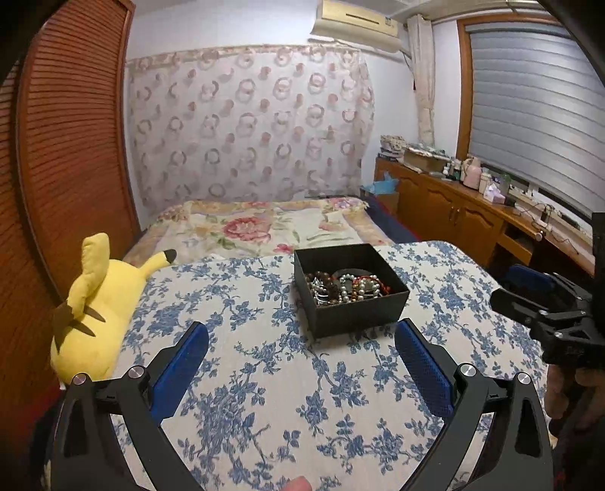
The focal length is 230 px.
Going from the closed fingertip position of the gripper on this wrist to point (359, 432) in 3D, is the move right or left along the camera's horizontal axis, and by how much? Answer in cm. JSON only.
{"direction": "right", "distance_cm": 5.6}

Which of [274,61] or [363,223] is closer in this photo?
[363,223]

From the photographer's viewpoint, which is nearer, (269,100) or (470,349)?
(470,349)

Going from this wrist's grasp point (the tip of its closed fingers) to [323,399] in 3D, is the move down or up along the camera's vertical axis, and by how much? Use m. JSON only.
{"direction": "down", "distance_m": 0.115}

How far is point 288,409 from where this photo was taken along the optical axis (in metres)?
0.200

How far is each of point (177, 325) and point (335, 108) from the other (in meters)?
2.199

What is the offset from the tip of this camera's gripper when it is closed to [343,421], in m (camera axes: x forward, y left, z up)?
(0.058, -0.042, -0.130)

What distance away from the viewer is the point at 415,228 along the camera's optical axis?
70.41 inches

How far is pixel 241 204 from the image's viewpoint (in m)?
1.445

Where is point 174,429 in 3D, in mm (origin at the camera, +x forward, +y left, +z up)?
(162, 131, -176)

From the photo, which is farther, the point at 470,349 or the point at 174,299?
the point at 174,299

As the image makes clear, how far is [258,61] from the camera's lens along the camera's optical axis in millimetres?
1471

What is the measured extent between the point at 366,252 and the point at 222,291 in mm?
244

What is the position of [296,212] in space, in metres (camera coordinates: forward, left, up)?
(1.377, 0.034, 0.269)

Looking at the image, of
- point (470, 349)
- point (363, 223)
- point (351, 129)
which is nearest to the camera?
point (470, 349)

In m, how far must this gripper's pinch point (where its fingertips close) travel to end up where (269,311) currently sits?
0.202

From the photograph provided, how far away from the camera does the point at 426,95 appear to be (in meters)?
1.586

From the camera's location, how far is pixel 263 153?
6.391 ft

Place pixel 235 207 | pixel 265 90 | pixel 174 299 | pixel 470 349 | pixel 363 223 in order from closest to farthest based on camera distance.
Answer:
pixel 470 349 → pixel 174 299 → pixel 363 223 → pixel 235 207 → pixel 265 90

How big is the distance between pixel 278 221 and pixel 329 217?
0.297 m

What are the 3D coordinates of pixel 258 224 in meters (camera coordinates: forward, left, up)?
(1.228, 0.235, 0.177)

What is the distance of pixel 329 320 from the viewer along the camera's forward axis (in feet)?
0.869

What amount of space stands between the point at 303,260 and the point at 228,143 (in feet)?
6.194

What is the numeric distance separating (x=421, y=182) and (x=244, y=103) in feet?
5.378

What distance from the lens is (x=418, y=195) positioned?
169.6 centimetres

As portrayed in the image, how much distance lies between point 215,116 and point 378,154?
165.7cm

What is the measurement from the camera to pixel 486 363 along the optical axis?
223 millimetres
